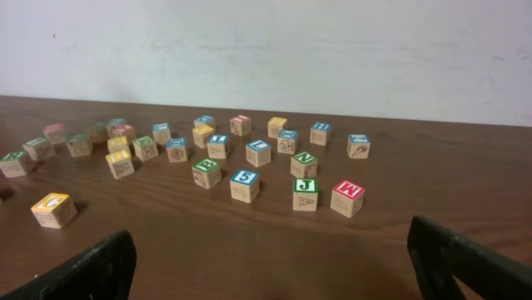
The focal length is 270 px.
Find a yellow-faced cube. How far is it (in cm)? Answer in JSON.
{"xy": [54, 211], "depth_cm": 32.2}
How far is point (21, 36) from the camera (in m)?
0.69
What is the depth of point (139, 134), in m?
0.55
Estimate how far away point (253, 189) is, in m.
0.36
